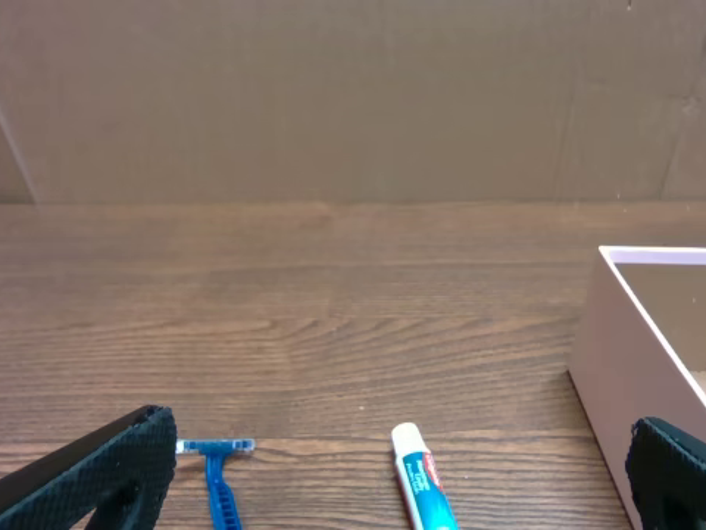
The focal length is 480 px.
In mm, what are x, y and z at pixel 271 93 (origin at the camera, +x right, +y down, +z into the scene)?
(-90, -191, 543)

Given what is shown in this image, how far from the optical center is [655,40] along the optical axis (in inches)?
19.40

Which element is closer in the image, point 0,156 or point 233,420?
point 233,420

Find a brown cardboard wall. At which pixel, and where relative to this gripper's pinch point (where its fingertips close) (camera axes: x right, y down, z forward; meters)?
(371, 89), offset (0.013, -0.230, 0.440)

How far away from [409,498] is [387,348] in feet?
0.452

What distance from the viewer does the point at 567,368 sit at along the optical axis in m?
0.335

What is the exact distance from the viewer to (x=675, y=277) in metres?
0.283

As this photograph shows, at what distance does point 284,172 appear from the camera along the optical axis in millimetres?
592

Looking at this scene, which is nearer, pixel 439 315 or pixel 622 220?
pixel 439 315

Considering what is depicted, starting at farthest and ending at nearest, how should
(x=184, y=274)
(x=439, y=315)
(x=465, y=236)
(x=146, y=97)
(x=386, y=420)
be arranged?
(x=146, y=97) → (x=465, y=236) → (x=184, y=274) → (x=439, y=315) → (x=386, y=420)

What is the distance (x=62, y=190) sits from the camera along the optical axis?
0.621 metres

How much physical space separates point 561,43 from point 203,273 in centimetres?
44.7

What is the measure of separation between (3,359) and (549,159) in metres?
0.570

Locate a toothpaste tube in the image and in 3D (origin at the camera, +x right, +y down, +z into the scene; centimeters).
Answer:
(424, 479), at (3.7, 11.0, 24.2)

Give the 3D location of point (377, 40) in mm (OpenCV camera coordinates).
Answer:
(27, -239, 509)

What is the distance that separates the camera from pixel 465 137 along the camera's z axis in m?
0.558

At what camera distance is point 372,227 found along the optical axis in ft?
1.787

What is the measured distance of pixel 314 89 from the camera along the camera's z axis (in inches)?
21.18

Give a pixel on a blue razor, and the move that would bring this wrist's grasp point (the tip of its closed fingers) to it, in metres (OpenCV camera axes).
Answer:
(224, 479), offset (-0.081, 0.087, 0.182)

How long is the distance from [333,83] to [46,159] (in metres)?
0.355
